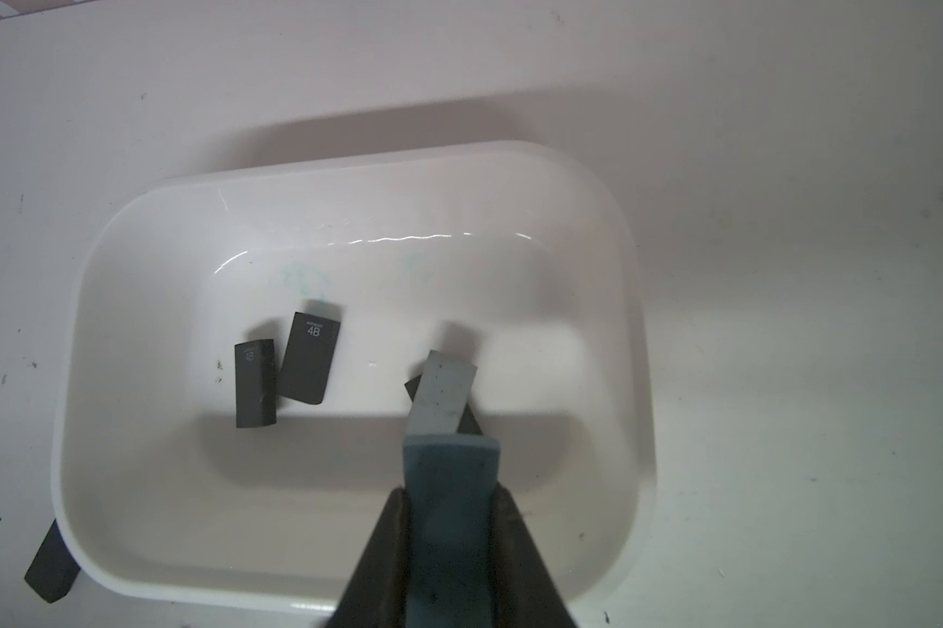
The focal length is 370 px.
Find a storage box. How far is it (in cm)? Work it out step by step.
Location: (86, 292)
Endpoints: (61, 397), (648, 365)
Size in pixels = sqrt((648 - 61)^2 + (397 - 365)^2) = 588 px
Physical size ≈ 24.6 cm
Distance = focal length * physical size / size in pixels = 370 * 24.6 / 588 = 15.5 cm
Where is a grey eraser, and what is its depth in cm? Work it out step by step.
Location: (444, 393)
Endpoints: (415, 393), (464, 409)
Size in pixels = sqrt((464 - 415)^2 + (409 - 393)^2) = 52 px
Physical size ≈ 2.5 cm
Distance = focal length * physical size / size in pixels = 370 * 2.5 / 52 = 17.8 cm
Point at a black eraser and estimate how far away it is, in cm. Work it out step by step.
Location: (52, 568)
Endpoints: (36, 553), (77, 575)
Size in pixels = sqrt((77 - 36)^2 + (575 - 553)^2) = 47 px
Physical size ≈ 2.7 cm
Distance = focal length * physical size / size in pixels = 370 * 2.7 / 47 = 21.3 cm
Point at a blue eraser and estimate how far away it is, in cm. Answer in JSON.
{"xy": [449, 462], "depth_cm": 8.9}
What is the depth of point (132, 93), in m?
0.265
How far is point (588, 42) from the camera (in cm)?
21.7
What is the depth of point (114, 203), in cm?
25.4
